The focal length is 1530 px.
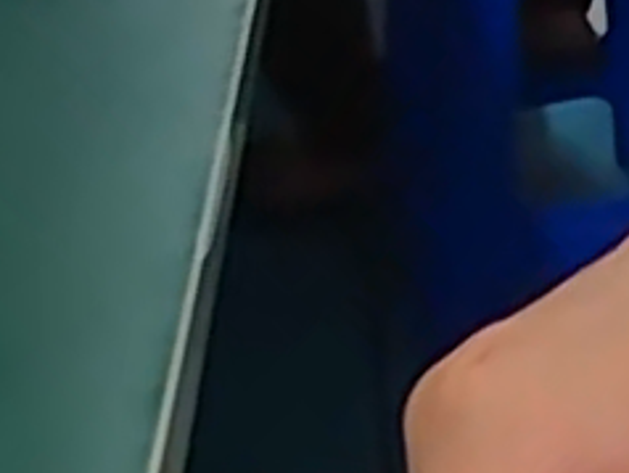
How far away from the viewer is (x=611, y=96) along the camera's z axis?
186.2 cm

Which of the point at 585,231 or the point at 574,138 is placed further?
the point at 574,138

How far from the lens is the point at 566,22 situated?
1.71 metres

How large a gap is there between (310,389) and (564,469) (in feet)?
3.86

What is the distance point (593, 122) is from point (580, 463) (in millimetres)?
1648

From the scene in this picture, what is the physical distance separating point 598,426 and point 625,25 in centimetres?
154.0

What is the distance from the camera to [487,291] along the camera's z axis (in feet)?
4.96

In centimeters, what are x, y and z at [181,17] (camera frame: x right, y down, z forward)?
(-5.8, -9.5, 66.6)

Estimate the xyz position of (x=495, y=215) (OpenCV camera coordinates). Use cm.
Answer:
(17.6, -2.1, 148.3)

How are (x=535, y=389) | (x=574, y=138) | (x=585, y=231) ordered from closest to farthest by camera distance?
1. (x=535, y=389)
2. (x=585, y=231)
3. (x=574, y=138)

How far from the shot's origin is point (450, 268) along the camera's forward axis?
146.2cm

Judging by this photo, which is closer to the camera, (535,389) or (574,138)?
(535,389)

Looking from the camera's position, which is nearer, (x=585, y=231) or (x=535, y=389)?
(x=535, y=389)

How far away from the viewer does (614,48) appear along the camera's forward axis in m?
1.78

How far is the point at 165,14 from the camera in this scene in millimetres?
656

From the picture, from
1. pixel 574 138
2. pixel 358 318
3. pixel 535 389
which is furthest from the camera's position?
pixel 574 138

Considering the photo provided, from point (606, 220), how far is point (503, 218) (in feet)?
0.57

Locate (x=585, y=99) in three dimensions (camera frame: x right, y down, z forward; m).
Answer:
(0.326, -0.165, 1.831)

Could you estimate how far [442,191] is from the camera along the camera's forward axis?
4.658 feet

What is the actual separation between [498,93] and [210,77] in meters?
0.76

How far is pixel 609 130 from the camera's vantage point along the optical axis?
1.86 m

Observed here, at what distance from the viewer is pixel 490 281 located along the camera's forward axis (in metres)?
1.52

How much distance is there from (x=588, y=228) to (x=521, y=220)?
0.09 meters
